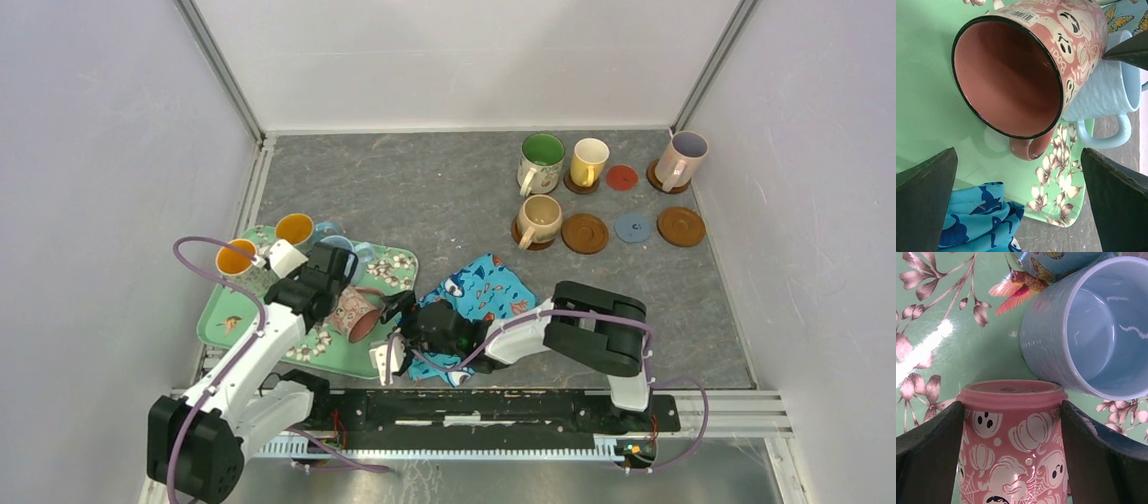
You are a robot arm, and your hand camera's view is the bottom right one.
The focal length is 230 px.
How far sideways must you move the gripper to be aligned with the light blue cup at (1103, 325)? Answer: right: 8.7 centimeters
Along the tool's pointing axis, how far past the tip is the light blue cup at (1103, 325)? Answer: 9.3 centimeters
